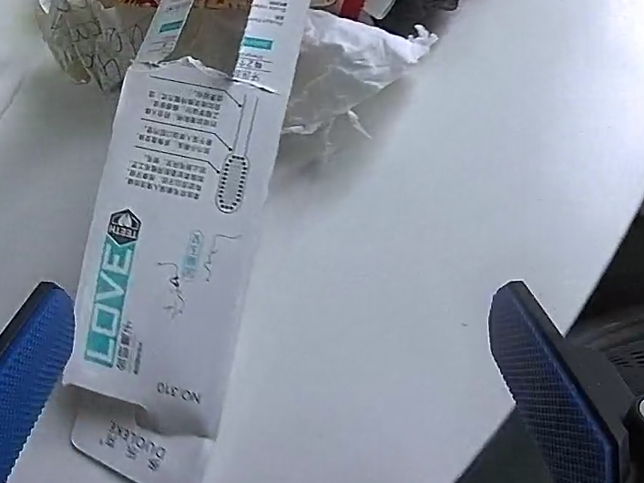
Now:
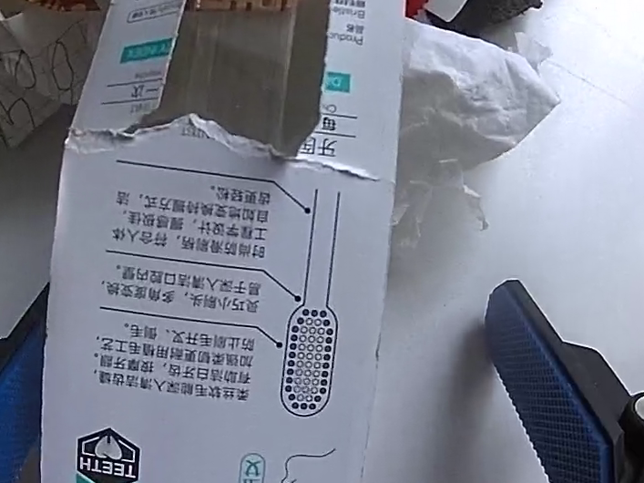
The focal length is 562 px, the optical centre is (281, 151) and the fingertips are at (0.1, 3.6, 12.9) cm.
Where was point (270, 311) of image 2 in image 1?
[215, 154]
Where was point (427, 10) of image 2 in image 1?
[364, 10]
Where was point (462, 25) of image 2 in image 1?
[384, 20]
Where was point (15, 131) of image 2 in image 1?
[108, 80]
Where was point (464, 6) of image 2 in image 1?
[390, 8]
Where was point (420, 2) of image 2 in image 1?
[356, 5]
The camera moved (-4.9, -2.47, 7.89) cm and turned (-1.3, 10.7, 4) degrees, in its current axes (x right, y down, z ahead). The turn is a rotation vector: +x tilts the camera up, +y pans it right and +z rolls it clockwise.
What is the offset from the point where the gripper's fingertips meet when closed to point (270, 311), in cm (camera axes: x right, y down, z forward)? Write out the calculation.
Same point in image 1: (215, 154)
Lens distortion: small
Without the rotation = (215, 154) rotated by (1.3, -10.7, -4) degrees = (105, 150)
Parallax in x = 105 - 270 = -165 px
Pixels from centre = 105 - 281 = -176 px
Depth = (focal length * move right - pixels from centre * move ahead) / parallax = (562 * (-4.9) - (-176) * 7.89) / (-165) = (-2753.8 - (-1388.64)) / (-165) = -1365.16 / (-165) = 8.3 cm
Right of the camera = (x - centre x) * depth / focal length = (270 - 281) * 8.3 / 562 = -0.2 cm
Down from the camera = (y - centre y) * depth / focal length = (311 - 151) * 8.3 / 562 = 2.4 cm
From the fingertips = (right, down, depth) - fingertips = (-0.2, 2.4, 8.3) - (0.1, 3.6, 12.9) = (-0.3, -1.2, -4.6) cm
Between the fingers? no
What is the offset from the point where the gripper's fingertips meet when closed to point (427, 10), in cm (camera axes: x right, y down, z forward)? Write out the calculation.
Same point in image 1: (364, 10)
Lens distortion: small
Without the rotation = (364, 10) rotated by (1.3, -10.7, -4) degrees = (248, -4)
Parallax in x = 248 - 427 = -179 px
Pixels from centre = 248 - 281 = -33 px
Depth = (focal length * move right - pixels from centre * move ahead) / parallax = (562 * (-4.9) - (-33) * 7.89) / (-179) = (-2753.8 - (-260.37)) / (-179) = -2493.43 / (-179) = 13.9 cm
Right of the camera: about 3.8 cm
Down from the camera: about -3.6 cm
From the fingertips = (right, down, depth) - fingertips = (3.8, -3.6, 13.9) - (0.1, 3.6, 12.9) = (3.7, -7.2, 1.0) cm
Between the fingers? no
